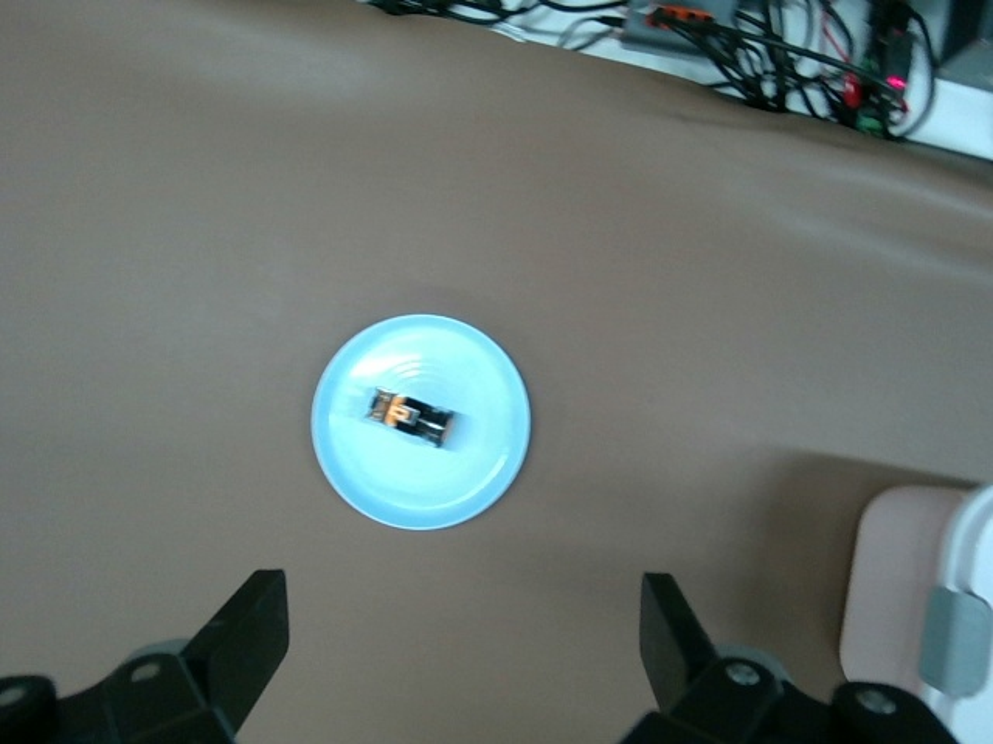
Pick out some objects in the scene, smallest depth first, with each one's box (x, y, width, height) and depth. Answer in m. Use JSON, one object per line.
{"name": "white plastic container", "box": [839, 487, 154, 257], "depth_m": 0.428}
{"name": "black and orange battery", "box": [368, 388, 87, 60], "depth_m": 0.511}
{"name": "light blue plate", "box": [312, 315, 219, 215], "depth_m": 0.531}

